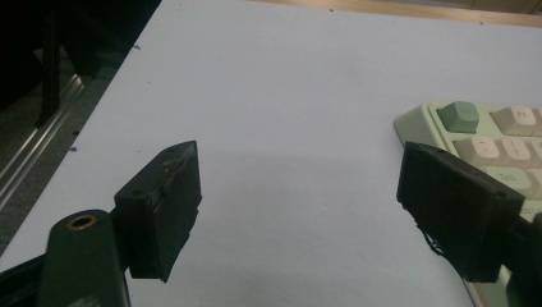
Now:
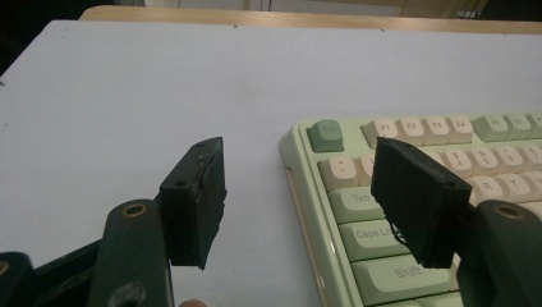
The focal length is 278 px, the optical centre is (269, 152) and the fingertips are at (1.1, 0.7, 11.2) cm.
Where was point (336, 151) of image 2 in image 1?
[469, 133]
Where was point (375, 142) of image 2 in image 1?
[508, 128]
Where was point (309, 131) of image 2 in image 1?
[441, 111]
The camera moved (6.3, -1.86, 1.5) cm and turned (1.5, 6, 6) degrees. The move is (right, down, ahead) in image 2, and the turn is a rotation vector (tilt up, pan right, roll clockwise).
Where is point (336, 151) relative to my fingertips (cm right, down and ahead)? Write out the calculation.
In image 1: (469, 133)
Lens distortion: small
Corrected for the turn = (469, 133) rotated by (-1.5, -6, -6) degrees = (425, 123)
Parallax in x = 425 - 336 = 89 px
Pixels from centre = 425 - 269 = 156 px
Depth = (focal length * move right - pixels from centre * move ahead) / parallax = (278 * 6.3 - 156 * 1.5) / 89 = (1751.4 - 234) / 89 = 1517.4 / 89 = 17.0 cm
Right of the camera = (x - centre x) * depth / focal length = (336 - 269) * 17.0 / 278 = 4.1 cm
Down from the camera = (y - centre y) * depth / focal length = (151 - 152) * 17.0 / 278 = -0.1 cm
Offset = (right, down, depth) - fingertips = (4.1, -0.1, 17.0) - (1.1, 0.7, 11.2) = (3.0, -0.8, 5.8) cm
If I closed now, would that point be between the fingertips? no
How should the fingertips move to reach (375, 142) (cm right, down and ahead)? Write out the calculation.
In image 1: (508, 128)
Lens distortion: small
Corrected for the turn = (508, 128) rotated by (-1.5, -6, -6) degrees = (458, 115)
Parallax in x = 458 - 375 = 83 px
Pixels from centre = 458 - 269 = 189 px
Depth = (focal length * move right - pixels from centre * move ahead) / parallax = (278 * 6.3 - 189 * 1.5) / 83 = (1751.4 - 283.5) / 83 = 1467.9 / 83 = 17.7 cm
Right of the camera = (x - centre x) * depth / focal length = (375 - 269) * 17.7 / 278 = 6.7 cm
Down from the camera = (y - centre y) * depth / focal length = (142 - 152) * 17.7 / 278 = -0.6 cm
Offset = (right, down, depth) - fingertips = (6.7, -0.6, 17.7) - (1.1, 0.7, 11.2) = (5.6, -1.3, 6.5) cm
If I closed now, would that point be between the fingertips? no
